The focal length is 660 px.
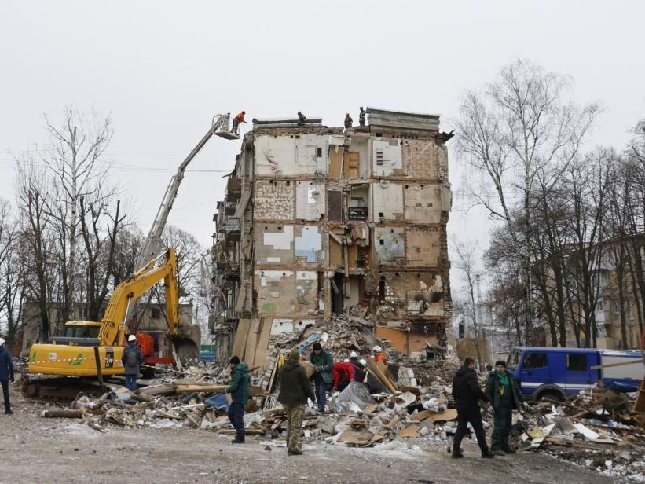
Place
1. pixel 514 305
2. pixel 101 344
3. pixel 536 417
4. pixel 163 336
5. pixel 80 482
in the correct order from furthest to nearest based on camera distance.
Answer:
1. pixel 163 336
2. pixel 514 305
3. pixel 101 344
4. pixel 536 417
5. pixel 80 482

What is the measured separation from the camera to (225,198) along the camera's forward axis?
4190 cm

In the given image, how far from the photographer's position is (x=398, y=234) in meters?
34.8

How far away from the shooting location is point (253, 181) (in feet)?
112

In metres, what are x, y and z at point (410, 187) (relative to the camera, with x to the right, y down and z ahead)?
(4.67, -2.90, 35.08)

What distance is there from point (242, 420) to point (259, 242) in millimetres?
22136

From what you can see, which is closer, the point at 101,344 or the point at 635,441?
the point at 635,441

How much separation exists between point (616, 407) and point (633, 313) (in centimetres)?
3871

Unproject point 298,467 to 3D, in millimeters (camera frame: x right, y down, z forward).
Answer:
(-334, 3192, 9394)

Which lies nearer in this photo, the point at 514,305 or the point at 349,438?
the point at 349,438

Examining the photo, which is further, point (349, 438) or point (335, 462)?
point (349, 438)

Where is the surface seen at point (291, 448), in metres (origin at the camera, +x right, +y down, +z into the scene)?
(-0.49, 3.30, 10.59)

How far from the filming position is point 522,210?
31.9 meters

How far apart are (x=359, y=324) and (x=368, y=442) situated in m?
17.9

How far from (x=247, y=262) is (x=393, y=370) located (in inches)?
592

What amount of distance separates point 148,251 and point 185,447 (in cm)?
1755

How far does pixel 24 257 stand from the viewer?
3625 cm

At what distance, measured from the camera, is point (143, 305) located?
52.7 m

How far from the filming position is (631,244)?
1274 inches

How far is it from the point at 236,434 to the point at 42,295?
25794mm

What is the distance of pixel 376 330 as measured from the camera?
32664 mm

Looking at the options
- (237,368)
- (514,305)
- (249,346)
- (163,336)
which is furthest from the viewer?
(163,336)

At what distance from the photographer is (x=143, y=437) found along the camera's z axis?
41.2 feet
